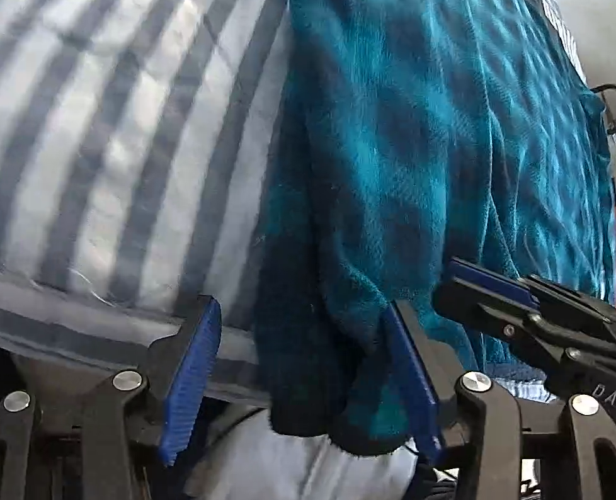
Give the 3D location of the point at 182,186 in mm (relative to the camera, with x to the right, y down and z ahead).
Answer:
(-39, -19, 114)

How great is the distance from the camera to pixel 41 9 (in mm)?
76

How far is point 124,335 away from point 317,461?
1.224 feet

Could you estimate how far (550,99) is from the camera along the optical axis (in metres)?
0.371

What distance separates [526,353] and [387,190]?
9.1cm

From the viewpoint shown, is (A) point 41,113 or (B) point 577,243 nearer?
(A) point 41,113

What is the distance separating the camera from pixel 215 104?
12.2 cm

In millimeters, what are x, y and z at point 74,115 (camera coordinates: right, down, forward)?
(-65, -36, 89)

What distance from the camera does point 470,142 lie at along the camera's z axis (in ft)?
0.670

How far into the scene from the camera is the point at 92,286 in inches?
3.76

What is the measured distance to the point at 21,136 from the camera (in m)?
0.078

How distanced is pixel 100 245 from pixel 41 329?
30 millimetres

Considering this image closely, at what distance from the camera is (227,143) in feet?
0.411

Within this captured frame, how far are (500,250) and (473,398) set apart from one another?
0.170 metres

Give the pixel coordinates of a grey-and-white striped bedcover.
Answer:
(2, 75)

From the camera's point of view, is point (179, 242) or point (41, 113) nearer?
point (41, 113)

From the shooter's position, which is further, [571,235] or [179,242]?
[571,235]

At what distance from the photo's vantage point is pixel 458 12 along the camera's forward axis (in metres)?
0.217
